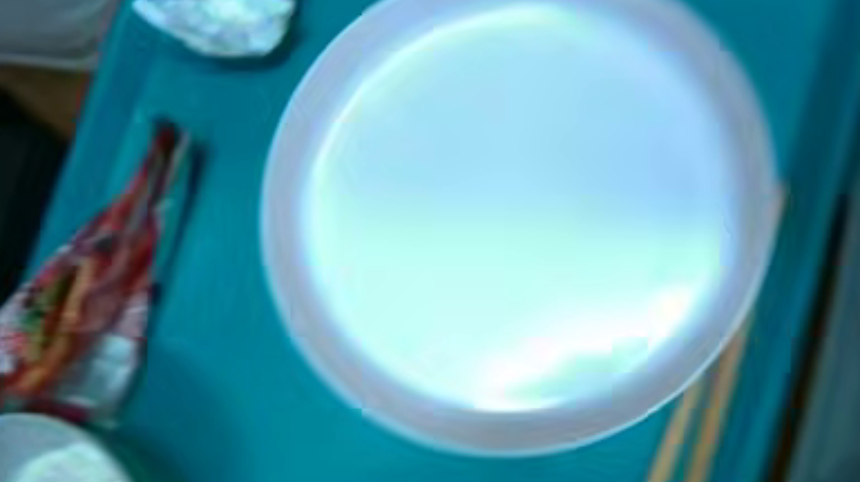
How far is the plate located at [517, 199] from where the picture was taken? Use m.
0.284 metres.
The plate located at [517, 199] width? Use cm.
19.3 centimetres.
